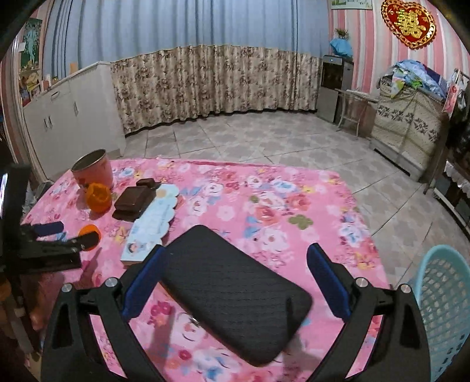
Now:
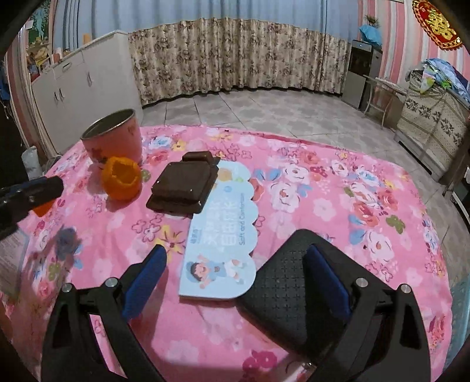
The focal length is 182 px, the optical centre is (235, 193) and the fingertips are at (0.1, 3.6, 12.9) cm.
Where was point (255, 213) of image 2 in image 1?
[171, 216]
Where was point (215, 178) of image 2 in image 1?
[154, 196]
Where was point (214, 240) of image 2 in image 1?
[144, 232]
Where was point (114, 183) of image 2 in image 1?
[94, 200]
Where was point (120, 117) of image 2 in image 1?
[96, 156]
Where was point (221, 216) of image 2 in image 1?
[151, 218]
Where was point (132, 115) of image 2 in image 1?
[104, 154]
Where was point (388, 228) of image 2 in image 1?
[289, 225]
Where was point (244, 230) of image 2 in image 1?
[161, 226]
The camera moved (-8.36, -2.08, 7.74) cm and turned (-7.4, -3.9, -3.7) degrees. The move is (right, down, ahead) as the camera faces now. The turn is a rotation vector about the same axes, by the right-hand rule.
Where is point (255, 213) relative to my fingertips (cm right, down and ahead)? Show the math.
Match in image 1: (171, 216)
Lens distortion: small
Corrected for the turn = (171, 216) rotated by (7.4, 3.9, 3.7) degrees = (184, 188)
Shift in x = 184 - 255 = -71 px
Pixels from centre = 184 - 235 = -51 px
Depth = (focal length · move right - pixels from centre · move ahead) / shift = (182 · (-8.36) - (-51) · 7.74) / (-71) = (-1521.52 - (-394.74)) / (-71) = -1126.78 / (-71) = 15.9 cm
Right of the camera = (x - centre x) · depth / focal length = (255 - 235) · 15.9 / 182 = 1.7 cm
Down from the camera = (y - centre y) · depth / focal length = (213 - 193) · 15.9 / 182 = 1.7 cm
Offset = (right, down, depth) - fingertips = (1.7, 1.7, 15.9) - (0.1, 3.6, 12.9) = (1.6, -1.9, 3.0) cm
Is that point where the fingertips would close? no
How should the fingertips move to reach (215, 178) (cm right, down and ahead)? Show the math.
Match in image 1: (154, 196)
Lens distortion: too large to triangulate
Depth ≈ 17.9 cm
Right of the camera = (x - centre x) · depth / focal length = (215 - 235) · 17.9 / 182 = -2.0 cm
Down from the camera = (y - centre y) · depth / focal length = (178 - 193) · 17.9 / 182 = -1.5 cm
Offset = (right, down, depth) - fingertips = (-2.0, -1.5, 17.9) - (0.1, 3.6, 12.9) = (-2.1, -5.1, 5.0) cm
Is that point where the fingertips would close? no
